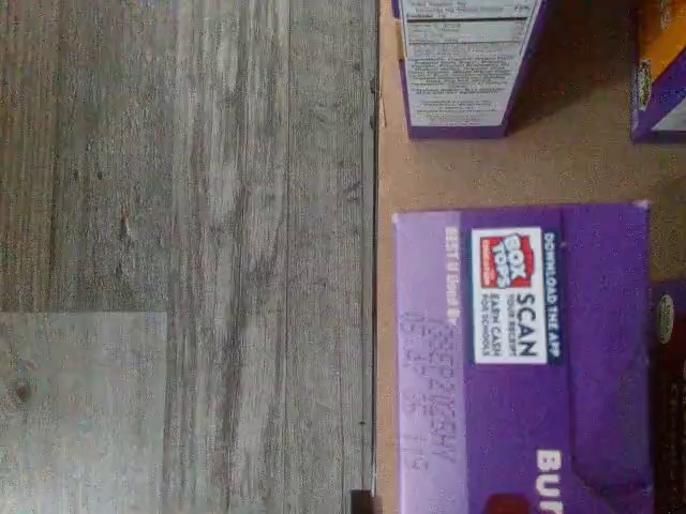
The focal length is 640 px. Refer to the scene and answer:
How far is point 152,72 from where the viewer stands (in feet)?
1.391

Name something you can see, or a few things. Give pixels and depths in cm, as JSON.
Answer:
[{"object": "light-brown board", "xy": [569, 161], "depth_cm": 31.8}]

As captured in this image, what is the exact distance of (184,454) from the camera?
39.8 centimetres

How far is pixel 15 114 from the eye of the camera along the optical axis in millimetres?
433

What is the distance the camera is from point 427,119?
0.297 metres

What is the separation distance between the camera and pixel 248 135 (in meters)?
0.413

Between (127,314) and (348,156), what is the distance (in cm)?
17.2

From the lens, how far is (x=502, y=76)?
0.244 meters

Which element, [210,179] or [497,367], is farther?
[210,179]

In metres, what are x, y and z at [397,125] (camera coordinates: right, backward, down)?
(0.023, -0.331, -0.073)

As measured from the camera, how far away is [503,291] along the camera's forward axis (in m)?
0.122

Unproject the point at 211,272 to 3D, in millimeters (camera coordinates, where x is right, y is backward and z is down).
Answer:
(-89, -407, 2)

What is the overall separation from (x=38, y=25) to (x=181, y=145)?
134 mm

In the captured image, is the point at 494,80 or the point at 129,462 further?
the point at 129,462

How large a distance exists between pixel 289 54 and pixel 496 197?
0.583 ft

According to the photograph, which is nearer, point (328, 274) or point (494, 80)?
point (494, 80)

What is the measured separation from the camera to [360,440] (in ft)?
1.272

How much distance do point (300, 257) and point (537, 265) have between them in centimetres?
28.9
